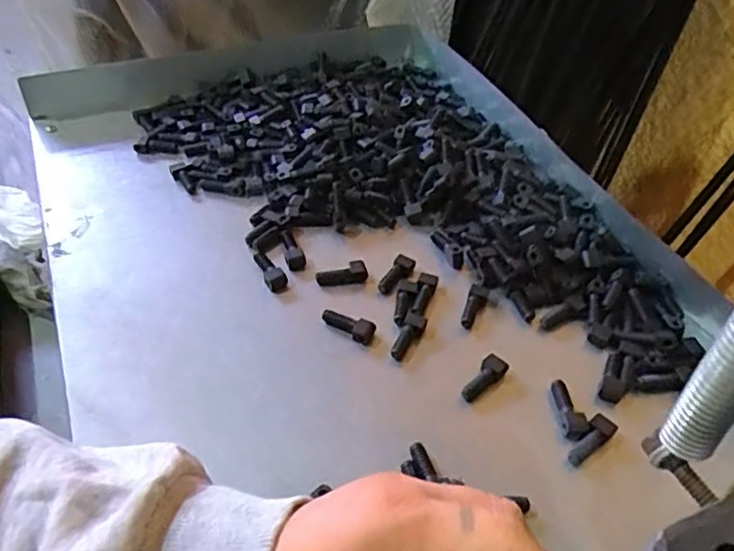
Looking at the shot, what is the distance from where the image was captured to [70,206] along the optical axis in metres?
0.480

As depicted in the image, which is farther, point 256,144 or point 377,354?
point 256,144

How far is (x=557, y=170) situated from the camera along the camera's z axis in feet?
1.674

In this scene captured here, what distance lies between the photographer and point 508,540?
0.699ft

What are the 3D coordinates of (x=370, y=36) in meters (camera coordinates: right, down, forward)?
(0.004, -0.245, 0.648)

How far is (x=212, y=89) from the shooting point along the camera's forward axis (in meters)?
0.592

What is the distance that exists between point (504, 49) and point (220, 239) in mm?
733

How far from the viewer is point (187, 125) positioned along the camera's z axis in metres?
0.549

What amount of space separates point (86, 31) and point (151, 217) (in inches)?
33.10

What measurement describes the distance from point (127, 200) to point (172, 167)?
1.88 inches

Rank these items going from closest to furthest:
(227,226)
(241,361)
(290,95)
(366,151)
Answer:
(241,361), (227,226), (366,151), (290,95)

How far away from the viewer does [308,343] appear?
395 millimetres

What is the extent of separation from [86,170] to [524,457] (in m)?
0.411

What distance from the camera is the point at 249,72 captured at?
59.1 centimetres

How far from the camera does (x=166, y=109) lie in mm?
558

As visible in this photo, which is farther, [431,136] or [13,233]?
[13,233]

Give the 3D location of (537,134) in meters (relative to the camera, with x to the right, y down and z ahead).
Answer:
(0.140, -0.116, 0.523)

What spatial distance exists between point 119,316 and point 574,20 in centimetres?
87.6

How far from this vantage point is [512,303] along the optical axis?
16.99 inches

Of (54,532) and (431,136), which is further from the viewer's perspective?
(431,136)

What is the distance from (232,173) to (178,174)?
0.141 ft

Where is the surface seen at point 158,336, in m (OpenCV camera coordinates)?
(-0.131, 0.038, 0.391)

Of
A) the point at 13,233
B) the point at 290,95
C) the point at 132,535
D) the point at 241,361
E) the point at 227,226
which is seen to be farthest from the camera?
the point at 13,233
